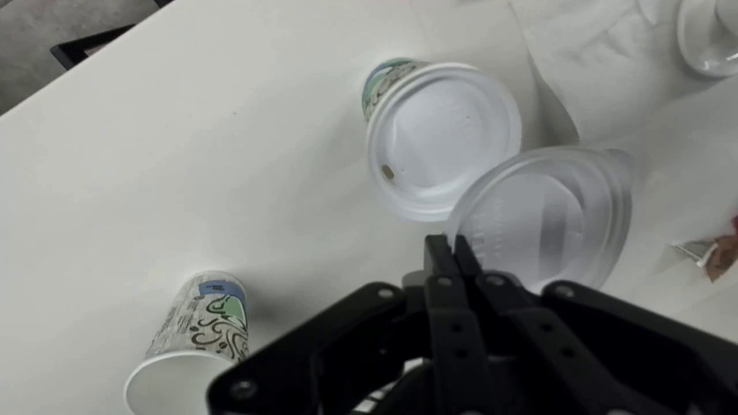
the spot at [237, 307] vs the white lid at [450, 139], which is further away The spot at [237, 307] is deeper.
How far is the white lid at [450, 139] from the spot at [361, 18] in cm? About 12.7 cm.
Estimate depth: the spot at [631, 292]. Use cm. About 51.4 cm from the camera.
